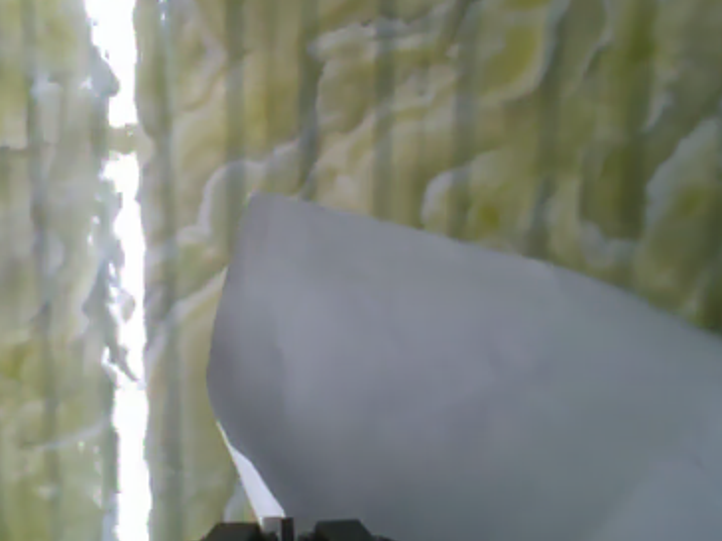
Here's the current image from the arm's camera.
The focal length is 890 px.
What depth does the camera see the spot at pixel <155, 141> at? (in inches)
Roughly 18.8 in.
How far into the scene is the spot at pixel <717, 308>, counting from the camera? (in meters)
Roughly 0.432 m.
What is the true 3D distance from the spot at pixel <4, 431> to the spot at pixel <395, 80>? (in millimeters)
Roughly 314 mm.
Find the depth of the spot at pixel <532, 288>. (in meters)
Roughly 0.427 m.
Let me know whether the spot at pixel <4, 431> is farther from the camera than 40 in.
Nope.
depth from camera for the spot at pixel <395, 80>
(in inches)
Roughly 17.6 in.
